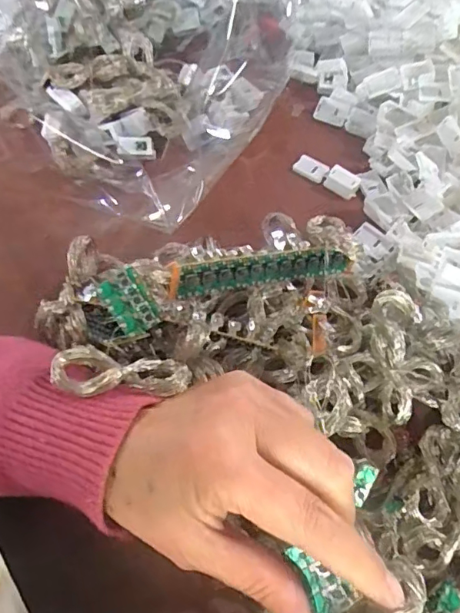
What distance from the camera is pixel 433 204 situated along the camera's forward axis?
0.368 m

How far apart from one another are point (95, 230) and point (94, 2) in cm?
19.1

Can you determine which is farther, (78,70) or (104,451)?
(78,70)

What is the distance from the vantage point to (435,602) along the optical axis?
23.3cm

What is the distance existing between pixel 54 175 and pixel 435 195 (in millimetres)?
290

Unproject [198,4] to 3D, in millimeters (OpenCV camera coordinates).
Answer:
(-26, -261, 452)

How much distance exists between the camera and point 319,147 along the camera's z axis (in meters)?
0.439

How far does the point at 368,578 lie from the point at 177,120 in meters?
0.353

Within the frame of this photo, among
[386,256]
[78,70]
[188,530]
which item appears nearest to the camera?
[188,530]

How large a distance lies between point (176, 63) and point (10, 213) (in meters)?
0.180

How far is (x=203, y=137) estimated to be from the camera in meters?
0.416

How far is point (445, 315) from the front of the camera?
319 millimetres

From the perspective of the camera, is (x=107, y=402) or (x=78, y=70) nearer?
(x=107, y=402)

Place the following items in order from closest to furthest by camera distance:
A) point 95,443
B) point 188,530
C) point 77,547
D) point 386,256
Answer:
point 188,530, point 95,443, point 77,547, point 386,256

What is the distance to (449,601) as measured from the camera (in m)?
0.232

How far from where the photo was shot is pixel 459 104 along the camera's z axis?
0.389 m

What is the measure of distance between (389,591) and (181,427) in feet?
0.323

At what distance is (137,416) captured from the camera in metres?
0.221

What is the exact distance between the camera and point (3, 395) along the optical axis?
0.774 ft

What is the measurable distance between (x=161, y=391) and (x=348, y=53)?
0.385m

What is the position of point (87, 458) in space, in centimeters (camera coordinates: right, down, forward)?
(-5.9, 6.4, 21.5)

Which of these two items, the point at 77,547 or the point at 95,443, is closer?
the point at 95,443

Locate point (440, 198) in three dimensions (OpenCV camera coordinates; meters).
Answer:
(0.155, -0.079, 0.367)
